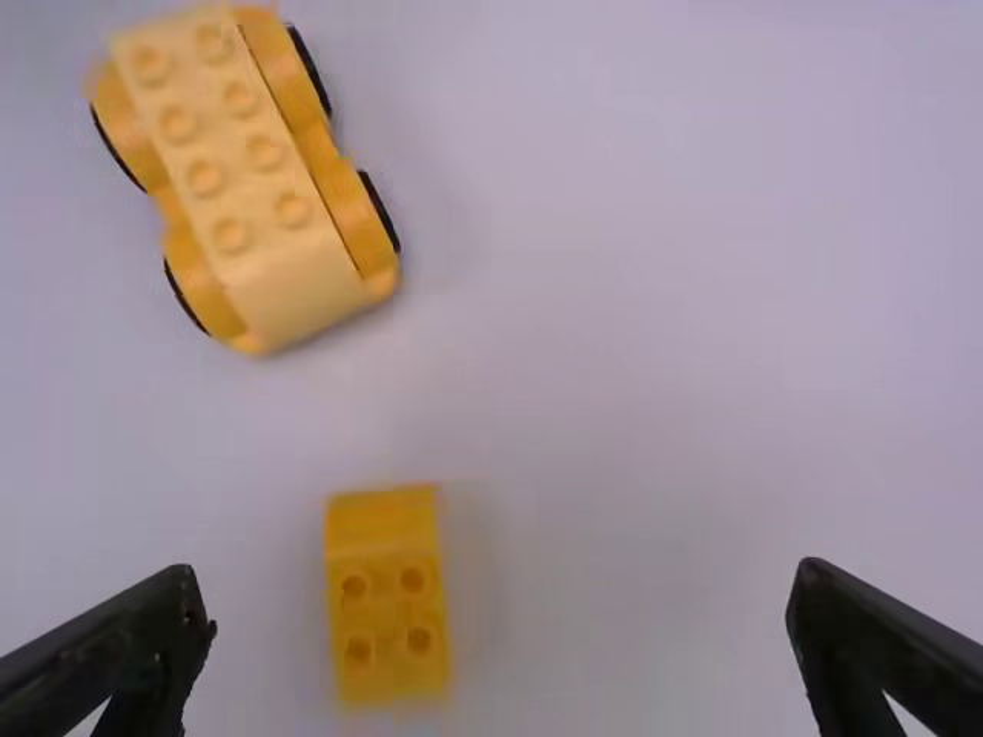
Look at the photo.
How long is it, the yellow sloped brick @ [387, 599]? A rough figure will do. 56 millimetres.
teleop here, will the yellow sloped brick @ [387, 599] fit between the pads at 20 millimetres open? No.
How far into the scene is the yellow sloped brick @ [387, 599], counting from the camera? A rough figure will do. 160 millimetres.
